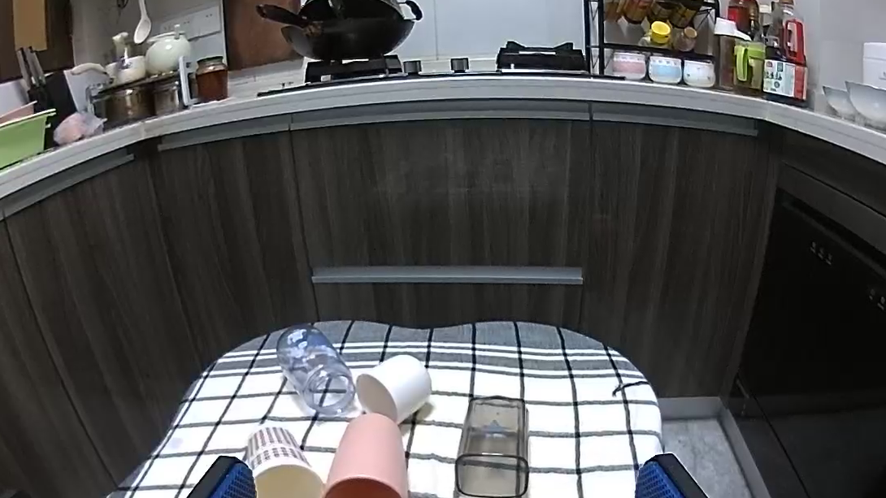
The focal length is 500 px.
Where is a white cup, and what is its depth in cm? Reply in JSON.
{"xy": [395, 386], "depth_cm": 51.4}
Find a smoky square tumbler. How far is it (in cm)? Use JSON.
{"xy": [492, 447], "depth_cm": 50.2}
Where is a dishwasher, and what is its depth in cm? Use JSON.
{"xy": [861, 333], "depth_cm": 55.8}
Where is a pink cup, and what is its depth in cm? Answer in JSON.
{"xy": [366, 479], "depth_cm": 38.4}
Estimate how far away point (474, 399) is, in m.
0.579
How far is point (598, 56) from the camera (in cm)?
111.3
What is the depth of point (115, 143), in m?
0.829
